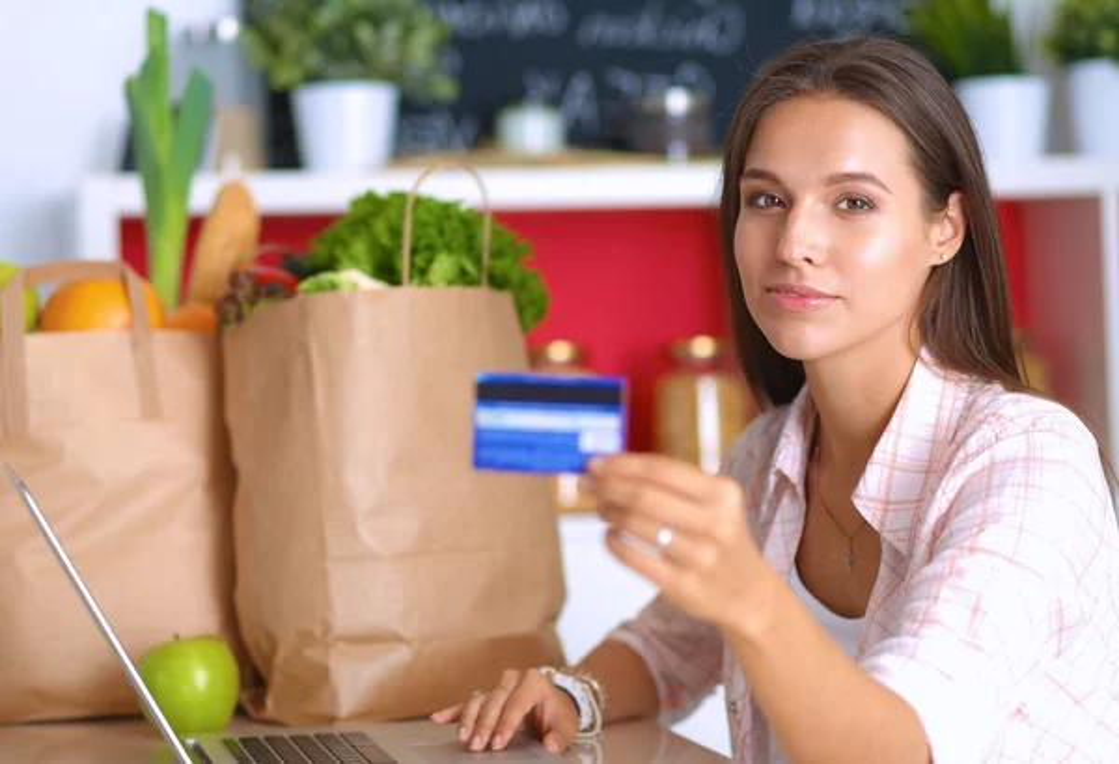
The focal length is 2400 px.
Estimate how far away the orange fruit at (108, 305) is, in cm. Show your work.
Opposite edges: (40, 312), (163, 306)
Physical size ≈ 11.1 cm
Size in the image = sqrt((163 - 40)^2 + (312 - 306)^2) = 123 px
Distance from the camera = focal length * physical size / size in the image = 2400 * 11.1 / 123 = 216.6 cm
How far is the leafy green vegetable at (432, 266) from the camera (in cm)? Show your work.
Opposite edges: (311, 239), (549, 303)
Physical size ≈ 22.2 cm
Size in the image = sqrt((549 - 311)^2 + (303 - 239)^2) = 246 px
Distance from the camera = focal length * physical size / size in the image = 2400 * 22.2 / 246 = 216.6 cm
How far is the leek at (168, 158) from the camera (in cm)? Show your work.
Opposite edges: (166, 18), (166, 309)
Physical size ≈ 29.0 cm
Size in the image = 309 - 18 = 291 px
Distance from the camera = focal length * physical size / size in the image = 2400 * 29.0 / 291 = 239.2 cm
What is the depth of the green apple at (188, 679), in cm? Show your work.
Opposite edges: (139, 671), (239, 672)
Physical size ≈ 8.7 cm
Size in the image = sqrt((239 - 139)^2 + (672 - 671)^2) = 100 px
Distance from the camera = focal length * physical size / size in the image = 2400 * 8.7 / 100 = 208.8 cm
